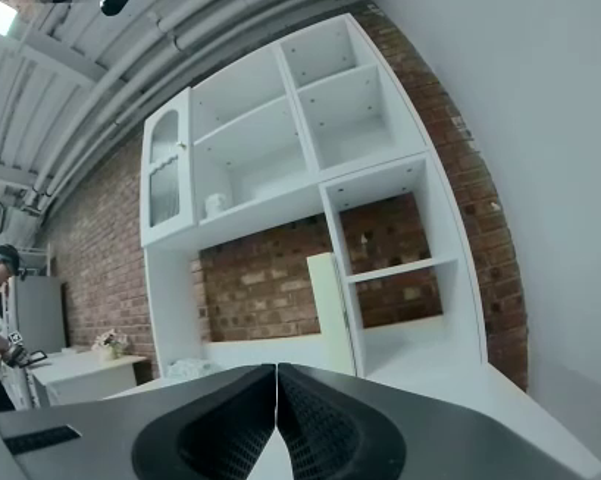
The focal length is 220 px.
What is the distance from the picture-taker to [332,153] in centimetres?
80.2

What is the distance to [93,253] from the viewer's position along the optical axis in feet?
4.478

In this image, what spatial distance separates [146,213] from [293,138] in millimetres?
639

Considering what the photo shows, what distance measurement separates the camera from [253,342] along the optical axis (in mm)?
792

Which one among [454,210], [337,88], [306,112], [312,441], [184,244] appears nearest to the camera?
[312,441]

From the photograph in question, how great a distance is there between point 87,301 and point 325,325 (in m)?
2.027

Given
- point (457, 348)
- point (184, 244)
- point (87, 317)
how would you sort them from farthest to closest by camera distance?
point (87, 317)
point (184, 244)
point (457, 348)

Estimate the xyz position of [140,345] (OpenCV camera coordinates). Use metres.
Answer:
(-0.966, 0.635, 1.061)

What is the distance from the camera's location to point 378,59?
0.548 m

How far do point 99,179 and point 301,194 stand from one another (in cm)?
202.7

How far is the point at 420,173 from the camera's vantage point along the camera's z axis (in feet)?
1.783

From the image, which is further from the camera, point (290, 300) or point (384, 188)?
point (290, 300)

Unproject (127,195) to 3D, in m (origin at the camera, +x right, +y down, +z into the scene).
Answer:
(-1.203, -0.327, 1.284)

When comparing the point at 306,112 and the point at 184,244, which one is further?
the point at 184,244

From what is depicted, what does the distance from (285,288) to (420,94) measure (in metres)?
0.996

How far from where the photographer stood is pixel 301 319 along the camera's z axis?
2.678 ft

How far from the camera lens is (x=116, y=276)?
3.965 feet

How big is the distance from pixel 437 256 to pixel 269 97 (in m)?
0.941

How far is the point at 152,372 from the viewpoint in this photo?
1.006 meters

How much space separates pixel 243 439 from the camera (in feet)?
0.225

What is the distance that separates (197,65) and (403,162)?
5.055 feet

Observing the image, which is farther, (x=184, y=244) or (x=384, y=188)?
(x=184, y=244)

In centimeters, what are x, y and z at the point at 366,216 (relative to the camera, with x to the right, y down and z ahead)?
(23.9, -8.6, 79.0)
